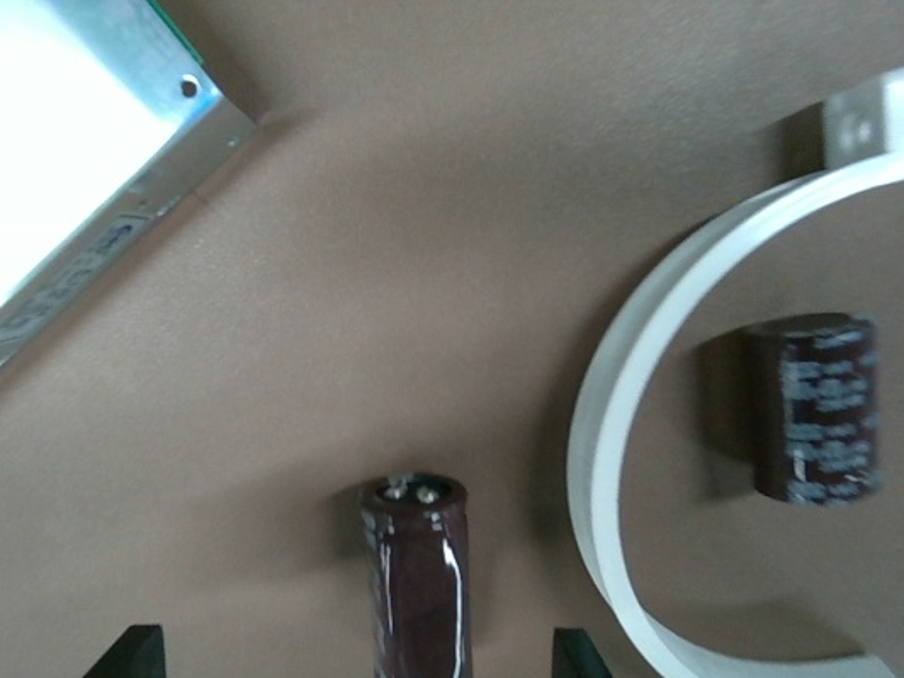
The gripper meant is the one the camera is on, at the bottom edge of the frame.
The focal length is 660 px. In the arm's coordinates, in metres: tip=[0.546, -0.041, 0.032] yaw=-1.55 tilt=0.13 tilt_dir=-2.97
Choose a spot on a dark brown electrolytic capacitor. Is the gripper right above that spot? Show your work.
Dark brown electrolytic capacitor: at (417, 590)
Spot straight below the gripper: (363, 587)
Error right in the picture ~ 0.015 m
Error up in the picture ~ 0.013 m
Picture right, in the arm's axes = (cos(yaw), sin(yaw)) = (cos(-1.55), sin(-1.55)) = (0.021, -1.000)
Picture up, in the arm's axes = (-sin(yaw), cos(yaw)) = (1.000, 0.021)
Move = error right * picture right + error up * picture up = 0.015 * (0.021, -1.000) + 0.013 * (1.000, 0.021) = (0.013, -0.015) m
Goal = tip + move = (0.546, -0.041) + (0.013, -0.015) = (0.559, -0.056) m
Length of the move = sqrt(0.013**2 + (-0.015)**2) = 0.01985 m
Lined up (within 0.02 m)? 0.01985 < 0.02, so yes
